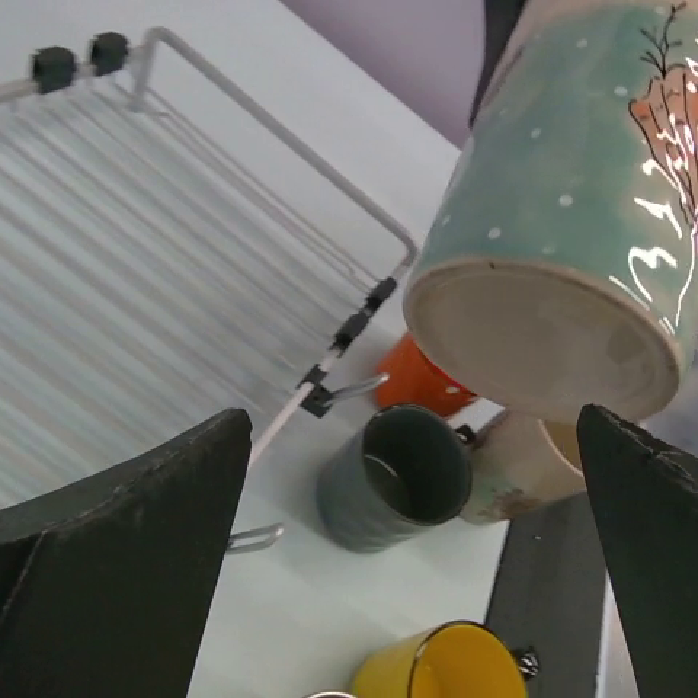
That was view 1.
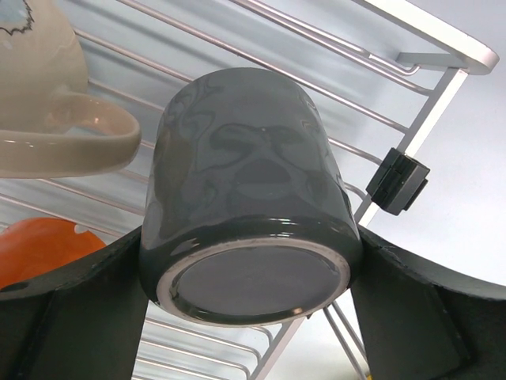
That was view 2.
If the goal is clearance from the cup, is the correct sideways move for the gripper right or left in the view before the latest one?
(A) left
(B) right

(A) left

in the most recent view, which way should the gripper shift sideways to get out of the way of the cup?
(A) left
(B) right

(B) right

